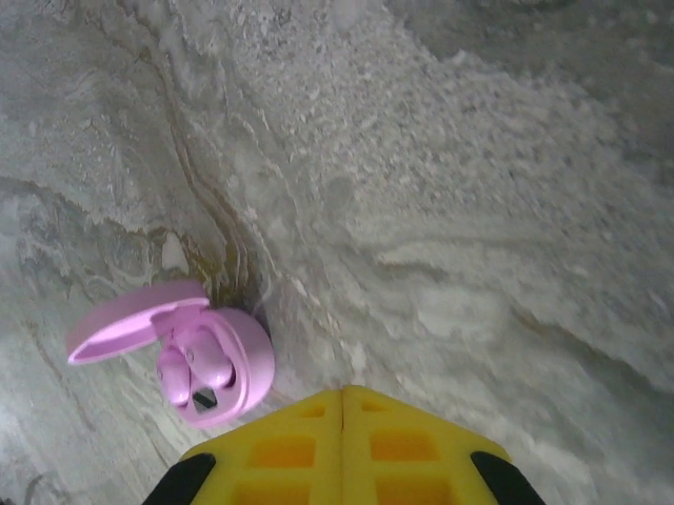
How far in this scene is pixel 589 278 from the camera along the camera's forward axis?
3.53 inches

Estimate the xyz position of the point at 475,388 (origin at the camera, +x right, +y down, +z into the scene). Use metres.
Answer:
(0.036, 0.036, 0.108)

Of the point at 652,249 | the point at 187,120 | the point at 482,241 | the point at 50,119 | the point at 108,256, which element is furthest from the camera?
the point at 50,119

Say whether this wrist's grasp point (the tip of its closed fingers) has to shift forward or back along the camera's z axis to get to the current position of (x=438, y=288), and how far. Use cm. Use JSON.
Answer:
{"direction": "forward", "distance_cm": 1.8}

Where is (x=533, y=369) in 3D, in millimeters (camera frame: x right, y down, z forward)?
(47, 28, 99)

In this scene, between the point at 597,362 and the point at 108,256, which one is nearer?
the point at 597,362

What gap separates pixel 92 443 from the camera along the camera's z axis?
272 mm

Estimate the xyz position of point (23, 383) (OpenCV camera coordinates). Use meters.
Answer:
(-0.271, 0.112, 0.350)

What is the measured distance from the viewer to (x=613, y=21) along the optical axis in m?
0.082

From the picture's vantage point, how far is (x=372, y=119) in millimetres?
118

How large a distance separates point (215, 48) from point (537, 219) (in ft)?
0.431

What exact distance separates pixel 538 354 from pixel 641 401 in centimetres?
2.1

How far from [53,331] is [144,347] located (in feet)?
0.435

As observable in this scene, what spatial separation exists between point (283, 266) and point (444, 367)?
2.54 inches

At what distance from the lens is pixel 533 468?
102 mm

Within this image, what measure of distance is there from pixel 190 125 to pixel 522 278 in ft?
0.463

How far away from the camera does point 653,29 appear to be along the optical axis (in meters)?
0.079

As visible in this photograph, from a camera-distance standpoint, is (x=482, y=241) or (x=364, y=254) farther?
(x=364, y=254)

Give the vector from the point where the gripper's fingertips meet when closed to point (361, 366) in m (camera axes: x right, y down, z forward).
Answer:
(0.006, 0.001, 0.037)

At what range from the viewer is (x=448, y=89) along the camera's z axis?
10.4cm

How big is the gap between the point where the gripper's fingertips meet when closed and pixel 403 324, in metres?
0.035

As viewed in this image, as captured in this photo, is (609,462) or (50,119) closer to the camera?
(609,462)

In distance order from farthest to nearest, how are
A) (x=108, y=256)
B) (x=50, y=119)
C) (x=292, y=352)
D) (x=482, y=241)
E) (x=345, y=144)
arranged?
(x=50, y=119), (x=108, y=256), (x=292, y=352), (x=345, y=144), (x=482, y=241)

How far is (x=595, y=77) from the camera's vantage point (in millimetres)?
85

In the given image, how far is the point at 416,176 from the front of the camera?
112 mm

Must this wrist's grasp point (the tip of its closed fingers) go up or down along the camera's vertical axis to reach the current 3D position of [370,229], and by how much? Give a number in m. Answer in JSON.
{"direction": "up", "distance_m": 0.042}

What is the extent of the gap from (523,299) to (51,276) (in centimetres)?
30.7
